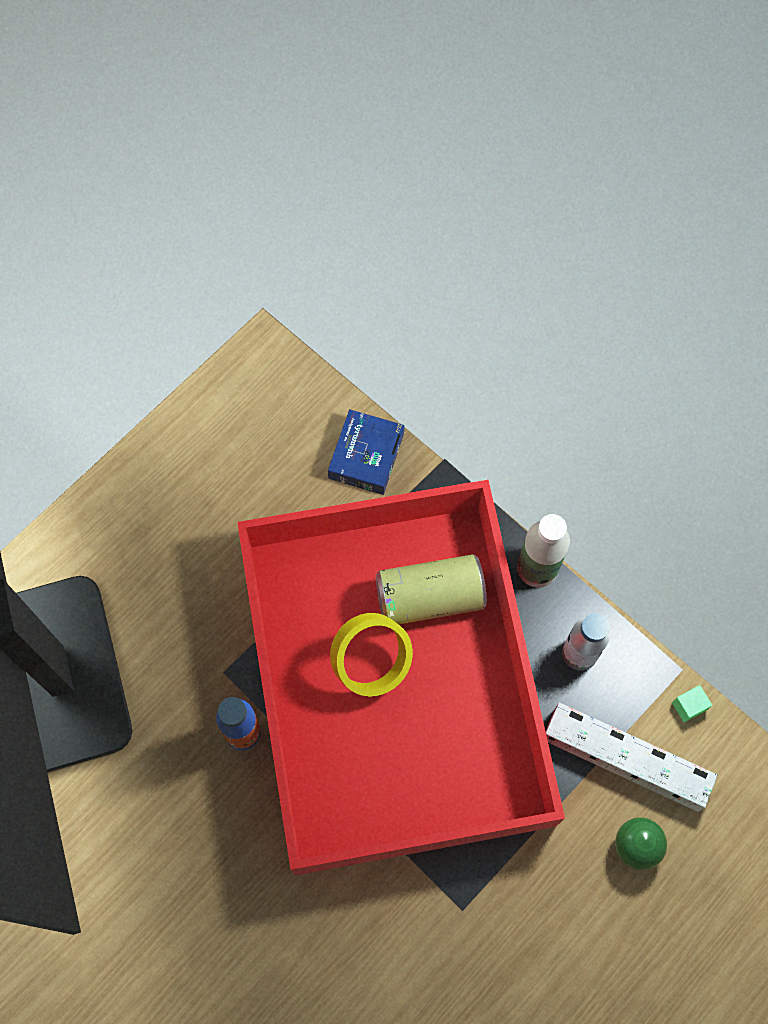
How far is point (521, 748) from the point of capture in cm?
152.5

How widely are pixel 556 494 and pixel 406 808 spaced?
1139mm

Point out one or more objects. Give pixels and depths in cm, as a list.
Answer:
- block (692, 703): 151.7 cm
- bottle (543, 551): 148.8 cm

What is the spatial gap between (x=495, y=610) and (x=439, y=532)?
0.119 meters

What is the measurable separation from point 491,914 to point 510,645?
304 mm

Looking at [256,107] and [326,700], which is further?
[256,107]

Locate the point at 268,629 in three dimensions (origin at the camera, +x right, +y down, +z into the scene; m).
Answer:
(-0.138, 0.140, 1.572)

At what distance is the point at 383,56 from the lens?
2884 mm

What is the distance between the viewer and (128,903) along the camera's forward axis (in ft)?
4.811

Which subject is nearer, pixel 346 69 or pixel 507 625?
pixel 507 625

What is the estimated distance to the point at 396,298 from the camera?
267.8 cm

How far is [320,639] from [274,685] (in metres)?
0.077

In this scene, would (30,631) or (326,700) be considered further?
(326,700)

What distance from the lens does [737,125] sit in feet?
9.273

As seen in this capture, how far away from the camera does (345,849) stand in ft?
4.870

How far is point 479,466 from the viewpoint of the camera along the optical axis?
2552 mm

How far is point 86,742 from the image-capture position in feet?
4.980

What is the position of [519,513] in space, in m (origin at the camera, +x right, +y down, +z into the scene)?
(0.259, 0.003, 2.519)
